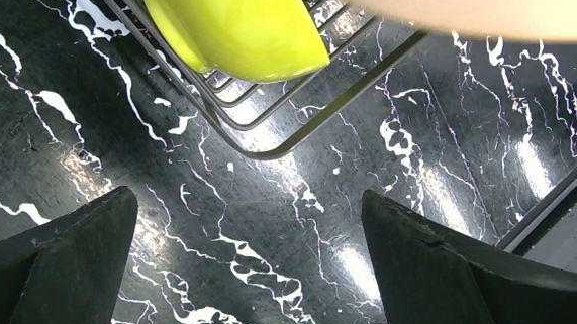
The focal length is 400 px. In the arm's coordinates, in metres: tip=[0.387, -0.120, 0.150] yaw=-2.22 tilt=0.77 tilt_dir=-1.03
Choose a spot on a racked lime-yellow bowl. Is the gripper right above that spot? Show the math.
Racked lime-yellow bowl: at (225, 5)
Where the gripper would land: (185, 142)
Error right in the image ≈ -0.005 m (measured in the arm's xy plane; from this camera angle, the point appears right of the landing spot)
Error up in the image ≈ 0.071 m
Image right, in the arm's axes = (cos(yaw), sin(yaw)) = (cos(-2.22), sin(-2.22)) = (-0.605, -0.797)
Image up, in the arm's axes = (-sin(yaw), cos(yaw)) = (0.797, -0.605)
Move = error right × image right + error up × image up = -0.005 × (-0.605, -0.797) + 0.071 × (0.797, -0.605) = (0.060, -0.039) m
Target = tip + move = (0.387, -0.120) + (0.060, -0.039) = (0.447, -0.159) m
Distance to move = √(0.060² + (-0.039)²) = 0.072 m
Lined up (within 0.02 m)? 0.072 ≥ 0.02, so no
